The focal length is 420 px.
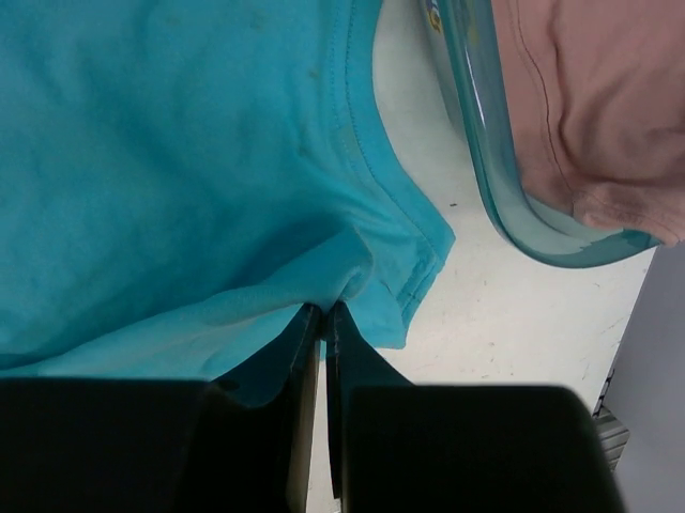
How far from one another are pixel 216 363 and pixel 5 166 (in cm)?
14.6

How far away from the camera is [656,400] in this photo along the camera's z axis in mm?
432

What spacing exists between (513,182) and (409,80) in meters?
0.09

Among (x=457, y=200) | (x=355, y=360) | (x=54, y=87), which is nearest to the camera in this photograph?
(x=355, y=360)

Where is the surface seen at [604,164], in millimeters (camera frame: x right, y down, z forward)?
(126, -48, 199)

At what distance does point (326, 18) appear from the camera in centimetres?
18.2

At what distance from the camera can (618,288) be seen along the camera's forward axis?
1.147 ft

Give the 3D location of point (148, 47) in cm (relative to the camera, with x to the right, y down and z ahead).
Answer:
(-7.9, -8.8, 16.9)

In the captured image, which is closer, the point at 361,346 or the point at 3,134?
the point at 361,346

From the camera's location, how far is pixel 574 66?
204 millimetres

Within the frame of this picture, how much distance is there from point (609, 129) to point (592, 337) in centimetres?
23.5

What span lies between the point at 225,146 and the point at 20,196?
0.09m

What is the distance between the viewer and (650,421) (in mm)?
450

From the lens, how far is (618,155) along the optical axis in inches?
7.84

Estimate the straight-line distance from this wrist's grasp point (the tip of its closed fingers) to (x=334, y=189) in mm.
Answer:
93

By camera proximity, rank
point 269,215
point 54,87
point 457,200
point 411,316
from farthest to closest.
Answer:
1. point 411,316
2. point 457,200
3. point 269,215
4. point 54,87

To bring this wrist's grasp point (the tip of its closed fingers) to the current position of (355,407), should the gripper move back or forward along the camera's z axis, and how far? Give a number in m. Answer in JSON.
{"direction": "back", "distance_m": 0.116}

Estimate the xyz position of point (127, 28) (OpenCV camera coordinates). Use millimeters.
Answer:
(-85, -93, 164)

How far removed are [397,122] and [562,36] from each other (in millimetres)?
87

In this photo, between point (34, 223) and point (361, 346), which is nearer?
point (361, 346)

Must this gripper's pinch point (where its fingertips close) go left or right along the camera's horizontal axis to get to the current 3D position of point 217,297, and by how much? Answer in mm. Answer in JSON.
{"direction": "left", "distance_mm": 59}

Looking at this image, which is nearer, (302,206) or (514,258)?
(302,206)

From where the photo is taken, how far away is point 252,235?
0.23 meters

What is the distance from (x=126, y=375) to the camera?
239 millimetres

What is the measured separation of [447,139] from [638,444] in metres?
0.47

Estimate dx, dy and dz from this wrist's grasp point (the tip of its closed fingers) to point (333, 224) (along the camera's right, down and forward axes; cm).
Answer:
(0.1, -3.8, 8.4)

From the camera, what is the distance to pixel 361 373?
0.276ft
